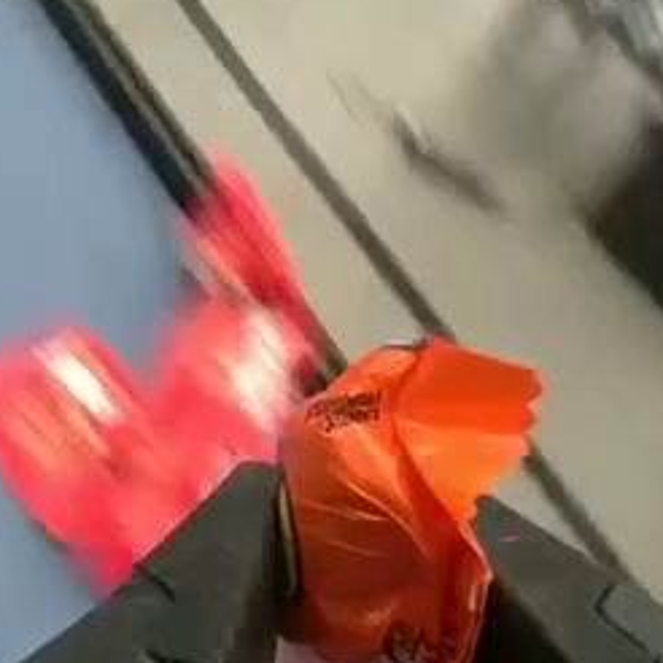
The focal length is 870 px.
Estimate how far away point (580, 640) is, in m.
0.063
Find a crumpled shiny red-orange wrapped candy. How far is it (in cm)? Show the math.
Position in the image: (394, 524)
Endpoints: (285, 497), (481, 547)
Size in the image = √((481 - 285)² + (547 - 497)²) = 202 px
True size ≈ 2.0 cm
Distance = focal length · true size / size in the image = 870 · 2.0 / 202 = 8.6 cm
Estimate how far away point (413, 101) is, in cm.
231.8
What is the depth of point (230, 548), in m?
0.078
